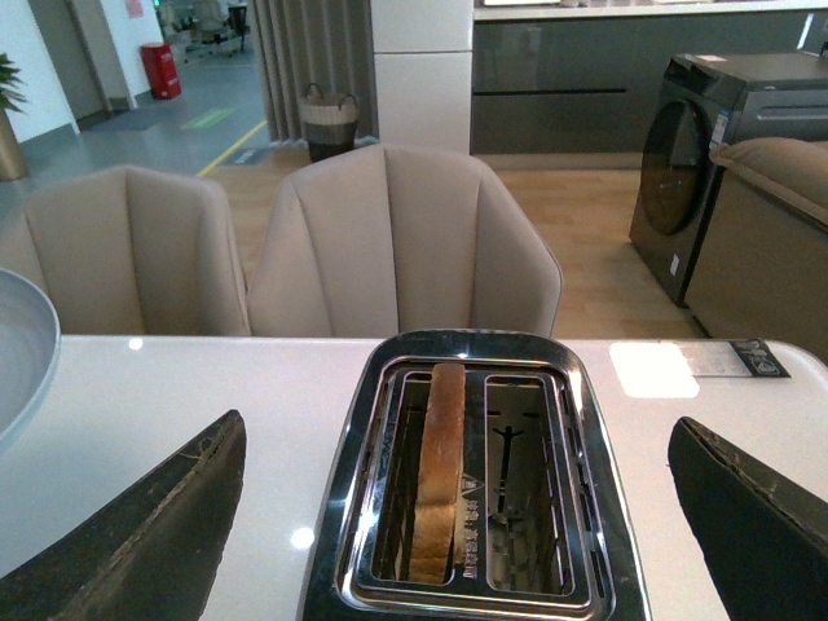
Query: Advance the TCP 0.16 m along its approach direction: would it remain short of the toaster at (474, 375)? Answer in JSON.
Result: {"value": true}
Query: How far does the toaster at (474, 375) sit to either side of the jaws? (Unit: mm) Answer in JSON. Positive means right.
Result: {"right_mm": 31}
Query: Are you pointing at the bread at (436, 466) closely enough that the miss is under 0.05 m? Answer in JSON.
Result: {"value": false}
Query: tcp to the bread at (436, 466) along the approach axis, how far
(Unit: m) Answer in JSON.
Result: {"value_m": 0.097}
